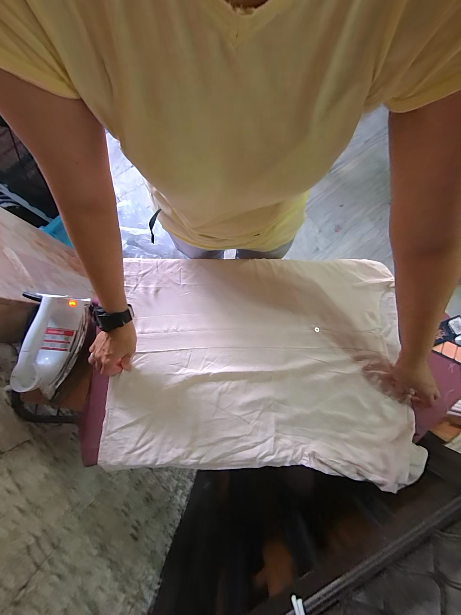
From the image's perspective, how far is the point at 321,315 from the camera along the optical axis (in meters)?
0.558

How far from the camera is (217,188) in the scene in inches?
11.17

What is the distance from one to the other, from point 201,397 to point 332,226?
136.2 cm

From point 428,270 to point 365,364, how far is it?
269mm

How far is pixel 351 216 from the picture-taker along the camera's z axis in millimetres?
1434

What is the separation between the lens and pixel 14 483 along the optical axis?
44.1cm

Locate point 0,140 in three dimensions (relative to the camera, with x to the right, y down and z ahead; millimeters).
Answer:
(-893, -651, 901)

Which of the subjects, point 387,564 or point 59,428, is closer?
point 387,564

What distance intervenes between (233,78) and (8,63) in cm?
15.5

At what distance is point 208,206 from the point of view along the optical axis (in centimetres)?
32.7

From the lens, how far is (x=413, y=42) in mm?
168

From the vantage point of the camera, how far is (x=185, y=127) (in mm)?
212

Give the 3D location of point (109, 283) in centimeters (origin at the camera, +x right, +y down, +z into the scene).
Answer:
(-21.0, -4.2, 40.3)

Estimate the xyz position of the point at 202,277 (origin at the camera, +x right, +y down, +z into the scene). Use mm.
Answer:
(-69, -76, 578)

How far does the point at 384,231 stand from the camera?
4.467ft

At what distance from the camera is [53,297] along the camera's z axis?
1.608 feet

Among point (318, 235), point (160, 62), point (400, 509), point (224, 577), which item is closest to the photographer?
point (160, 62)

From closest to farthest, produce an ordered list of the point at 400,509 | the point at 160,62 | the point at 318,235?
the point at 160,62, the point at 400,509, the point at 318,235

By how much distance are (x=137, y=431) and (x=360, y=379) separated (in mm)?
508

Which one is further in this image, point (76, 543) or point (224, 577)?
point (224, 577)

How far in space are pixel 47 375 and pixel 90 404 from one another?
109mm

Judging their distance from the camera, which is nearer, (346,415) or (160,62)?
(160,62)

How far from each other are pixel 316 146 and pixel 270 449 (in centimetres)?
53.2
